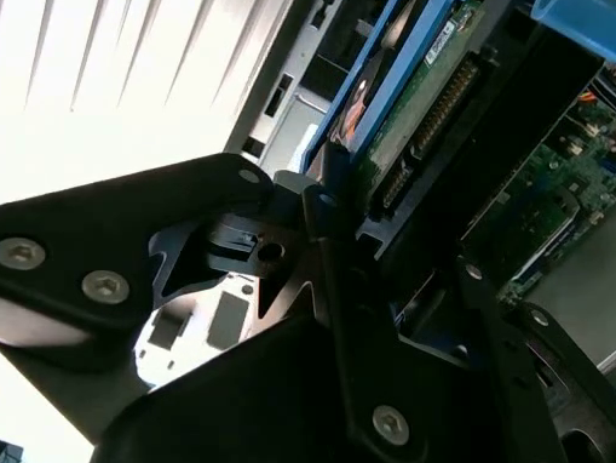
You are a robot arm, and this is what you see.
Measured from the camera, the closer of pixel 416,272 and pixel 180,63 is pixel 416,272.
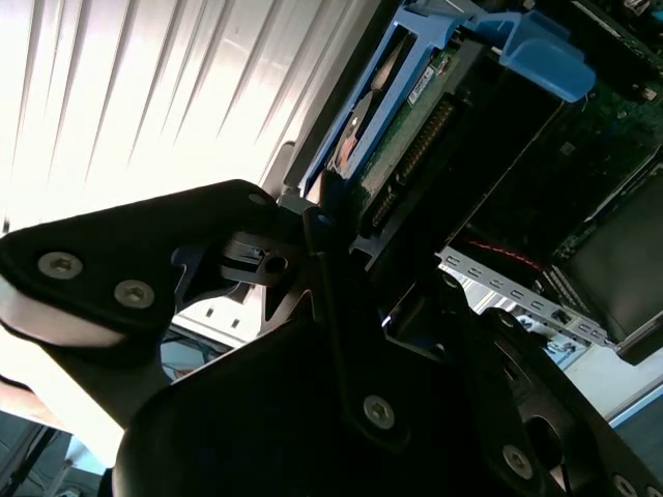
Measured from the camera, the closer of pixel 461,307 and pixel 118,304 is pixel 118,304.
